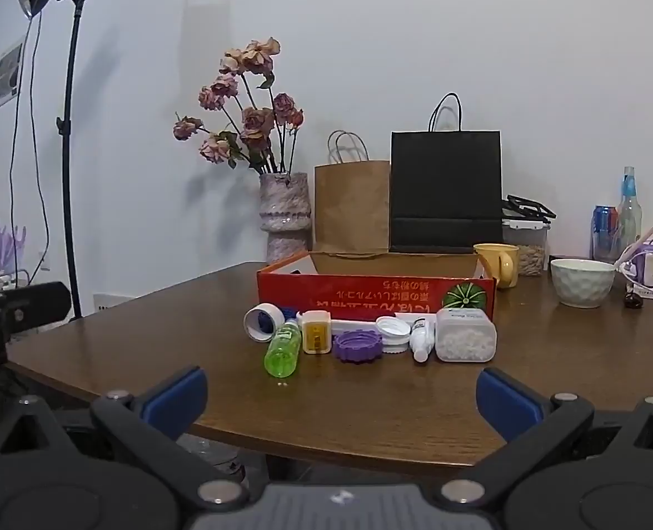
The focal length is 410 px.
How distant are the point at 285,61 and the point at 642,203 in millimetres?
1042

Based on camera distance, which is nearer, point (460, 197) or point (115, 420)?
point (115, 420)

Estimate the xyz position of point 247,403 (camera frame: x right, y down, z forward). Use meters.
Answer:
(-0.071, 0.122, 0.348)

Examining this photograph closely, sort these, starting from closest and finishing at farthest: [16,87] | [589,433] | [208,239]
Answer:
1. [589,433]
2. [208,239]
3. [16,87]

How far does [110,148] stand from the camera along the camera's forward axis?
1.347 metres

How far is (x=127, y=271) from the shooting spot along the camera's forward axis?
1.400m

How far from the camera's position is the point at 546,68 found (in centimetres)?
84.7

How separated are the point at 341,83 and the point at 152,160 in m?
0.688

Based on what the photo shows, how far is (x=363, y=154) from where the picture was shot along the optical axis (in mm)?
1047

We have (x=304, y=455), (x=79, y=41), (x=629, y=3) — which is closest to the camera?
(x=304, y=455)

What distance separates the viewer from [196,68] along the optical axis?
1.178m

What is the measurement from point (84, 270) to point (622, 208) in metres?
1.845

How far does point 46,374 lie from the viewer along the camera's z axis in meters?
0.385

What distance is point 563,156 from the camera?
873 millimetres

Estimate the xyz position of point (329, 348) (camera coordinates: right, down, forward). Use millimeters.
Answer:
(3, 95, 466)

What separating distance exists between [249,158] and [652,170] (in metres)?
1.050

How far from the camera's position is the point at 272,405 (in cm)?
34.4

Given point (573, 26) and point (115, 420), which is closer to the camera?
point (115, 420)

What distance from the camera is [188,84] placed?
1196mm

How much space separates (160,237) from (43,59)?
3.976 ft

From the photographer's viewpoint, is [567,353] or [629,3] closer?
[567,353]

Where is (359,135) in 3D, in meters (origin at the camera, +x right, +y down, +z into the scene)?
(0.084, -0.339, 1.044)

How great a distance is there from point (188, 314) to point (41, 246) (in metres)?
1.462
